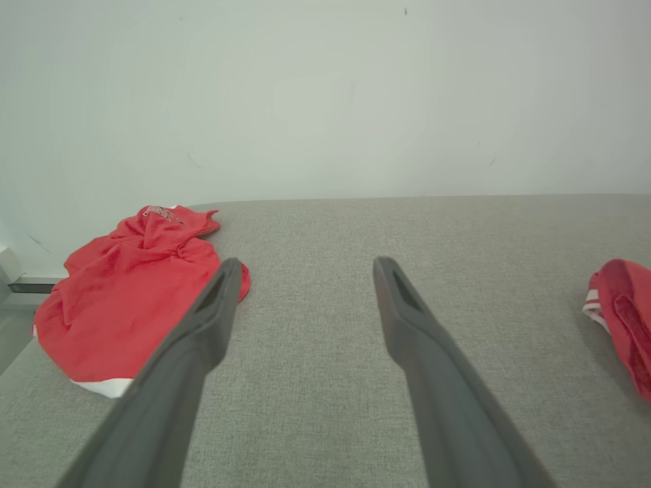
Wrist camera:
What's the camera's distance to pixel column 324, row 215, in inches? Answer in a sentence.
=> The distance between the lens and pixel column 324, row 215 is 18.3 in.
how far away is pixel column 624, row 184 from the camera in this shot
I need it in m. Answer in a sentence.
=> Pixel column 624, row 184 has a depth from the camera of 0.661 m.
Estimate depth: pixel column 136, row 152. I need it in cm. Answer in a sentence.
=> From the lens, pixel column 136, row 152 is about 65.8 cm away.
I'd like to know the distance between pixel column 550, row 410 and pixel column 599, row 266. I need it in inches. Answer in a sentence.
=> Pixel column 550, row 410 and pixel column 599, row 266 sit about 7.4 in from each other.
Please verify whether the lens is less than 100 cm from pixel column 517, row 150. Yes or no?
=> yes
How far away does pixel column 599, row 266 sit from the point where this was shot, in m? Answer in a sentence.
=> From the lens, pixel column 599, row 266 is about 0.335 m away.
